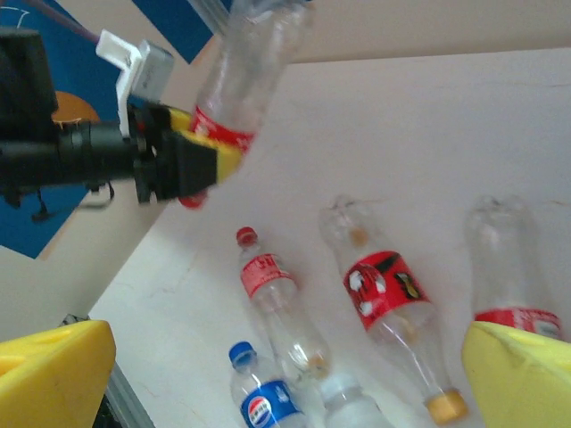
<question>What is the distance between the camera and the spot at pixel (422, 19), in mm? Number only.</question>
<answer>536</answer>
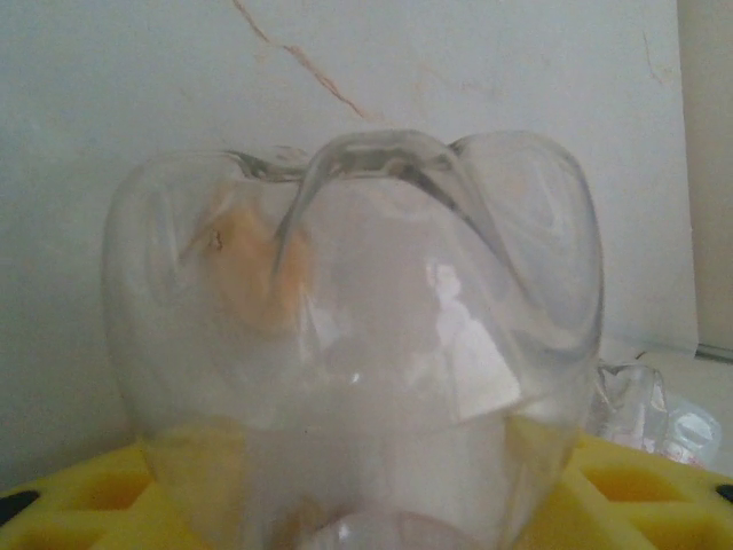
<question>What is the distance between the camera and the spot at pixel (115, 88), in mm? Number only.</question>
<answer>75</answer>
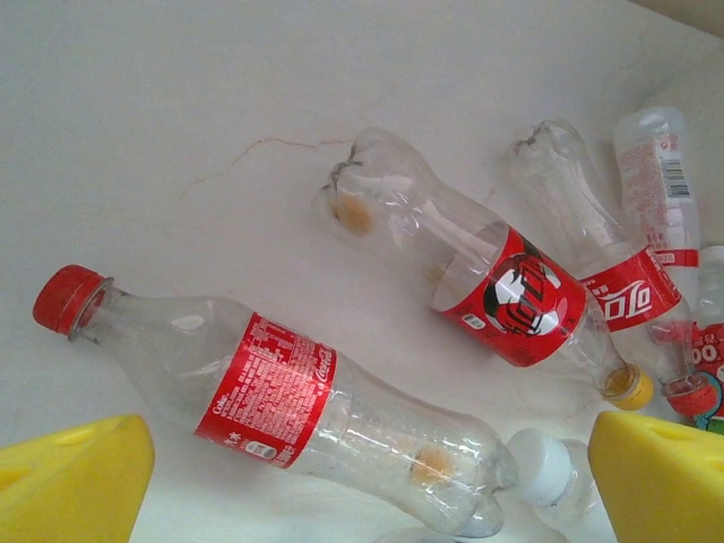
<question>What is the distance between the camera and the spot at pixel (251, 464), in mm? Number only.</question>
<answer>233</answer>
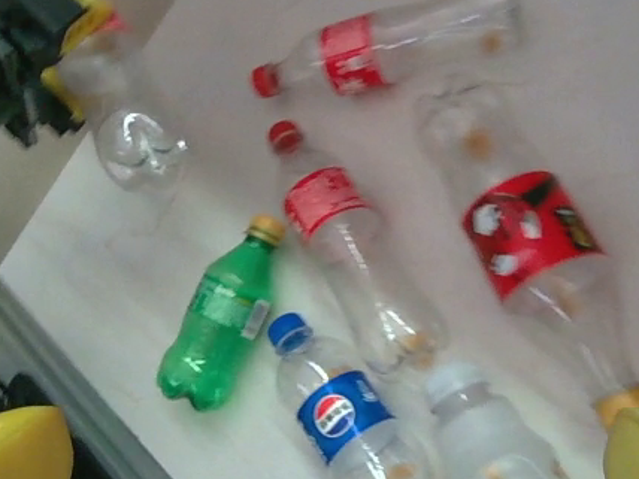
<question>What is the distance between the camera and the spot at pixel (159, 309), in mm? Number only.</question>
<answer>563</answer>
